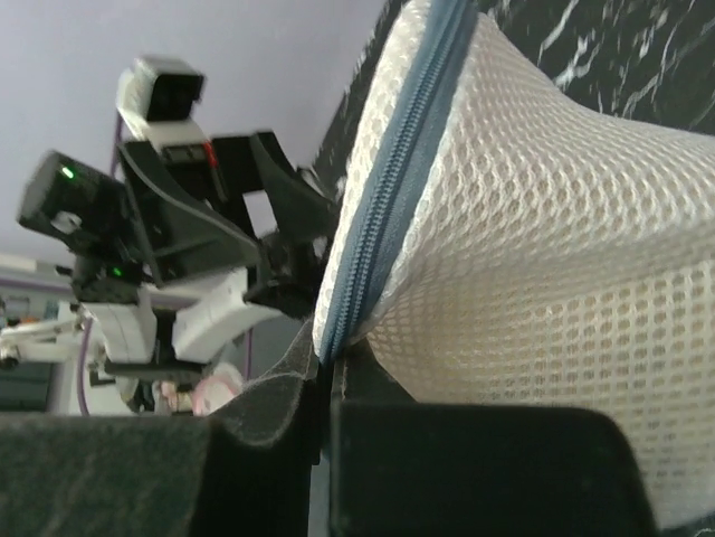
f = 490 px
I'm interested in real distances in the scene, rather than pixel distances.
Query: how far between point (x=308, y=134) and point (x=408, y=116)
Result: 0.708 metres
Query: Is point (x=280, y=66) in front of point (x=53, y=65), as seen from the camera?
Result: No
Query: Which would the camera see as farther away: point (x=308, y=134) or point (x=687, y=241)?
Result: Point (x=308, y=134)
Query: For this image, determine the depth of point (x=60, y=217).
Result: 0.365 metres
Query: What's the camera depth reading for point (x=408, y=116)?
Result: 0.098 metres
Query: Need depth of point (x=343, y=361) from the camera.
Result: 0.104 metres
